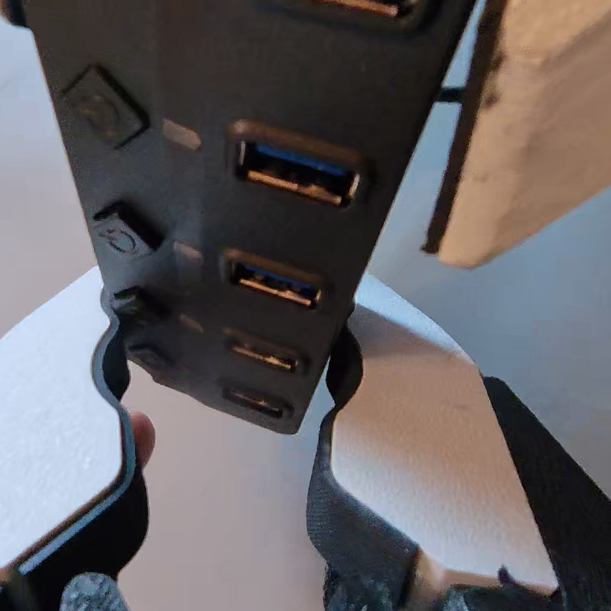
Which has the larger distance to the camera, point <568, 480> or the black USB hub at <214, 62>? Point <568, 480>.
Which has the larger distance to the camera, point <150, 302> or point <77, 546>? Point <150, 302>.
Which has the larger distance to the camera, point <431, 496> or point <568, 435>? Point <568, 435>.
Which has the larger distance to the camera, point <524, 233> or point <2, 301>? Point <2, 301>.
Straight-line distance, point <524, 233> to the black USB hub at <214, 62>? 35 mm.
